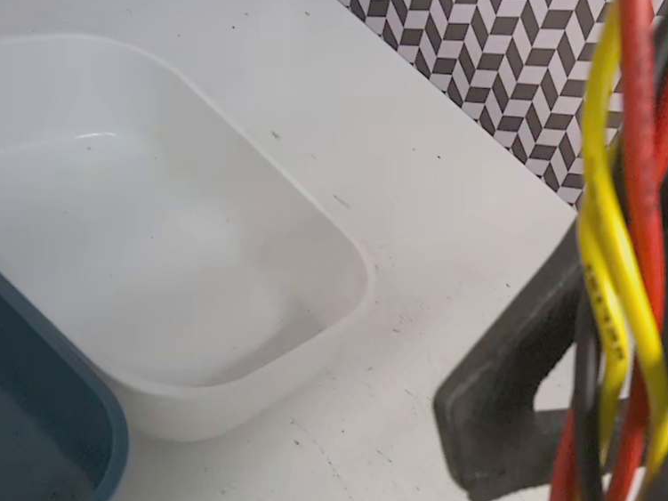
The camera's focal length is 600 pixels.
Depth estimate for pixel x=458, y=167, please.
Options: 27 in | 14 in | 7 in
27 in

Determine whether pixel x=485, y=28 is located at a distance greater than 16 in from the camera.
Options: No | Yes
Yes

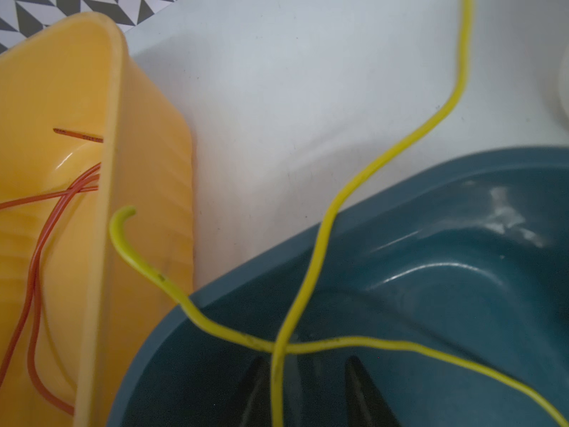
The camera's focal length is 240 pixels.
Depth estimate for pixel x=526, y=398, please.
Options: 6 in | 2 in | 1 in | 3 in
3 in

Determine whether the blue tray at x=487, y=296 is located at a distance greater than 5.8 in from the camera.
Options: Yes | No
No

